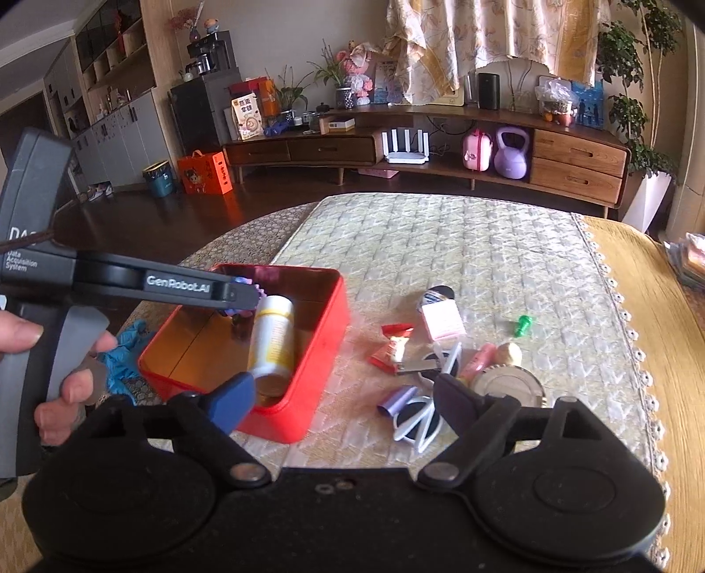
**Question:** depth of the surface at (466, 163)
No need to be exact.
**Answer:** 150 centimeters

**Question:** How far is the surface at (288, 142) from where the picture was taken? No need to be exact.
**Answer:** 184 centimeters

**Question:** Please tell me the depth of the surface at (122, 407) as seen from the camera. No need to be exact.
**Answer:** 7 centimeters

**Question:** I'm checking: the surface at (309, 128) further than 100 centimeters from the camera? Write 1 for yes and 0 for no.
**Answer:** 1

